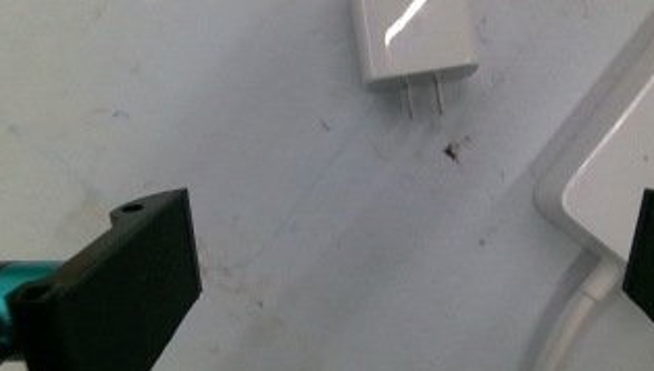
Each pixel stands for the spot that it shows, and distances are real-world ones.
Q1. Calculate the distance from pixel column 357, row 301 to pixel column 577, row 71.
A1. 143 mm

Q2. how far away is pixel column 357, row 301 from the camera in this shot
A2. 205 mm

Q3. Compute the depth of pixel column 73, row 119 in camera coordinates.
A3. 222 mm

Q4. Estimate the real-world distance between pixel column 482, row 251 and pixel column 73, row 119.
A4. 198 mm

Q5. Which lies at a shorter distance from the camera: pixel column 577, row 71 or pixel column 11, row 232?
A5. pixel column 577, row 71

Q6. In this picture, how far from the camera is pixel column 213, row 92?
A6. 214 mm

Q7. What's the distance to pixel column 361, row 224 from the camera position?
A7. 205 mm

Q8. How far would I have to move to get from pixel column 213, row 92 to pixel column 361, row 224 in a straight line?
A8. 90 mm

